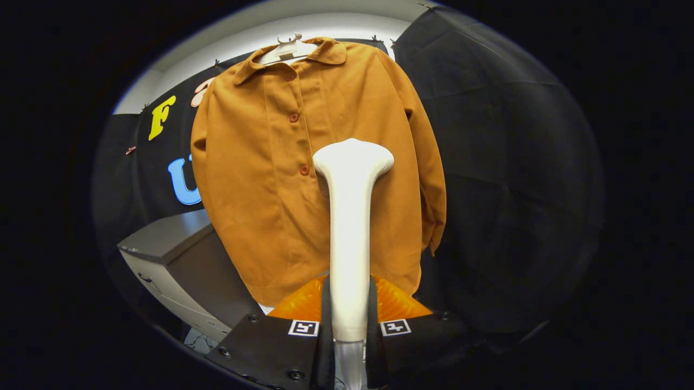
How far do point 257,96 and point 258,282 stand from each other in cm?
40.0

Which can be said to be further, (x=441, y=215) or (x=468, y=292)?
(x=468, y=292)

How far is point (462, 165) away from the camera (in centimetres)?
55.7

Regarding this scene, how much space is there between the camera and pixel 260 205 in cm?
27.1

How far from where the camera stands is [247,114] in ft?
0.775

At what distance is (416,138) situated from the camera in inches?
11.23

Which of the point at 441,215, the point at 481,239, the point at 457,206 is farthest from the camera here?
the point at 457,206

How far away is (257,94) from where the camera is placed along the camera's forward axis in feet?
0.751

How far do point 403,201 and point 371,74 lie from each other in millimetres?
280

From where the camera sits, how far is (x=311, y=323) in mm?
65

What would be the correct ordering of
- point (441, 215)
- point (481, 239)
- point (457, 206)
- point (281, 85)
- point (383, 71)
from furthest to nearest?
point (457, 206) → point (481, 239) → point (441, 215) → point (383, 71) → point (281, 85)

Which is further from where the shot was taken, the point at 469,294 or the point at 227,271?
the point at 469,294

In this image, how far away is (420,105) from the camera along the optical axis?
0.896 feet

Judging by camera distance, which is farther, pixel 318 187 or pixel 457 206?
pixel 457 206

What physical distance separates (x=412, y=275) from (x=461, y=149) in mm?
539

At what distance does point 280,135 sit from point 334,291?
0.262 meters

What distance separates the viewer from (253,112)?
23.7cm

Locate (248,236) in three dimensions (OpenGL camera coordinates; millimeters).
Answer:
(-182, -70, -272)

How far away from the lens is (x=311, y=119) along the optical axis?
25.0 cm

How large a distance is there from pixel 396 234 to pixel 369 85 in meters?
0.312

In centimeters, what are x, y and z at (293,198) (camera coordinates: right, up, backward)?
(-9.2, 0.7, -27.4)

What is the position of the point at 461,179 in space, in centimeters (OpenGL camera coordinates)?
(41.9, 10.0, -57.7)

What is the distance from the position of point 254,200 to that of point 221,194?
69 mm
